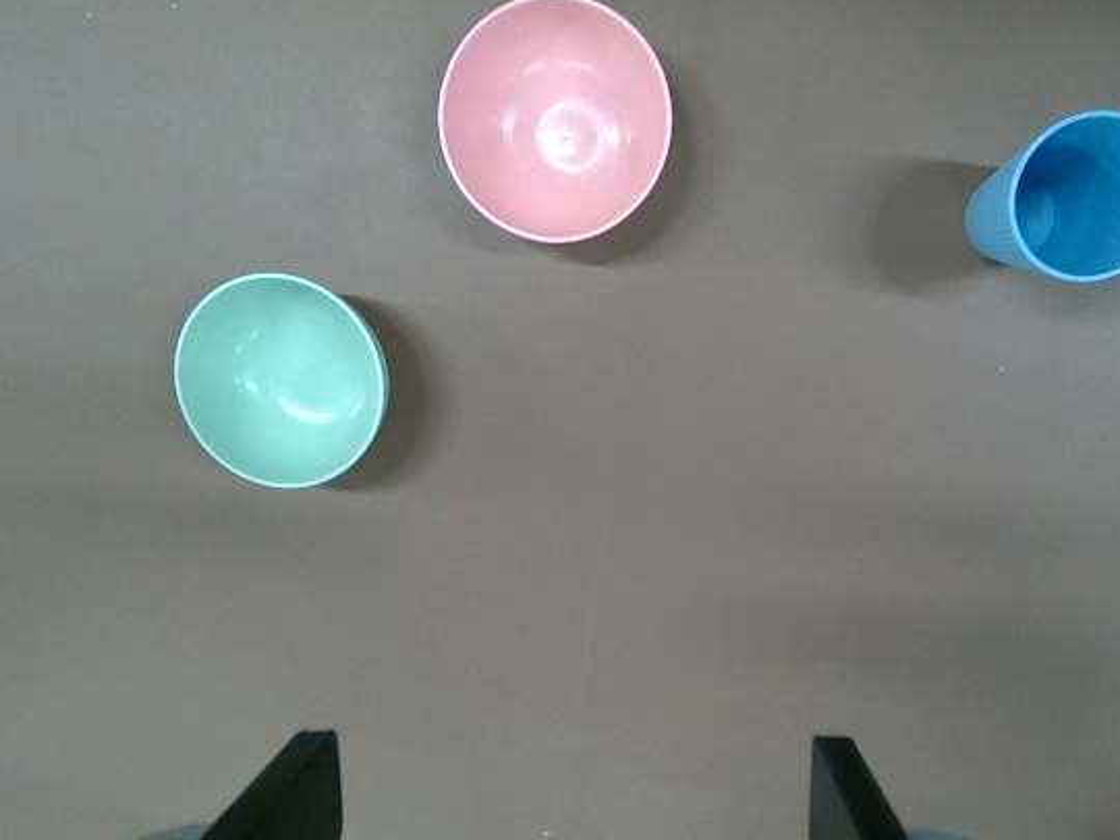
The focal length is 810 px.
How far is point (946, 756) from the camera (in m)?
0.580
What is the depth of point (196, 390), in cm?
51.1
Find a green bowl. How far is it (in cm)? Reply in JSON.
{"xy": [278, 364], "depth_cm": 54.8}
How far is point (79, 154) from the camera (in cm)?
53.4
